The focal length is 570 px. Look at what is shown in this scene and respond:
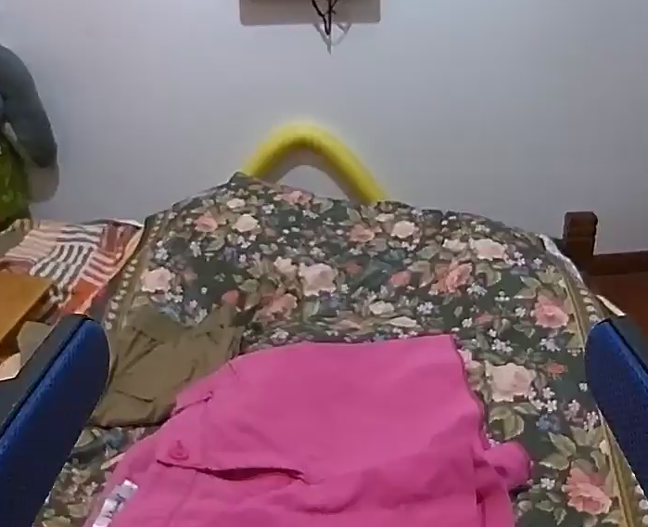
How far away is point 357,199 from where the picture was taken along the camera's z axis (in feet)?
5.80

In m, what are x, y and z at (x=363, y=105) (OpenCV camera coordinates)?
(0.119, -0.470, 1.664)

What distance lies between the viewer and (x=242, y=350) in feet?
2.35

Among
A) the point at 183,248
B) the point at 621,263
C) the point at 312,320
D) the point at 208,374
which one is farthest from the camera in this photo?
the point at 621,263

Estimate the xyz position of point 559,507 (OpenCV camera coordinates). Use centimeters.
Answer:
(19.8, 21.9, 43.8)

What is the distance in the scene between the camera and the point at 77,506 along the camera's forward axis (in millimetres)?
430

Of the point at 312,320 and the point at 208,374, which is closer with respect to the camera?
the point at 208,374

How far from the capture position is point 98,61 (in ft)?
5.45

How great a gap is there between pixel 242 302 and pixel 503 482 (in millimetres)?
514

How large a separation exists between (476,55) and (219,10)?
784mm

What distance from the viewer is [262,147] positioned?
1.73 meters

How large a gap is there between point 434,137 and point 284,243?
0.94m

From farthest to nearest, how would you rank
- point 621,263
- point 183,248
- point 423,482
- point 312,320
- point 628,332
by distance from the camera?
point 621,263
point 183,248
point 312,320
point 423,482
point 628,332

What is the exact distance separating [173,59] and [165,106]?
15.1 cm

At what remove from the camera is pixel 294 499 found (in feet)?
1.47

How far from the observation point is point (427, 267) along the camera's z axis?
82.4 centimetres

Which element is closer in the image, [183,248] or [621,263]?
[183,248]

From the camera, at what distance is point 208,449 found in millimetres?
491

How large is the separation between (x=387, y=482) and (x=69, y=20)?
5.689 feet

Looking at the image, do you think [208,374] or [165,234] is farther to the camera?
[165,234]

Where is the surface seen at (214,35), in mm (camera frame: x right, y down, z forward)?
(-335, -673, 1602)

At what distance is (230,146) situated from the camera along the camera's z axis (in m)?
1.75

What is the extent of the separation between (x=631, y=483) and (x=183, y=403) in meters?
0.45
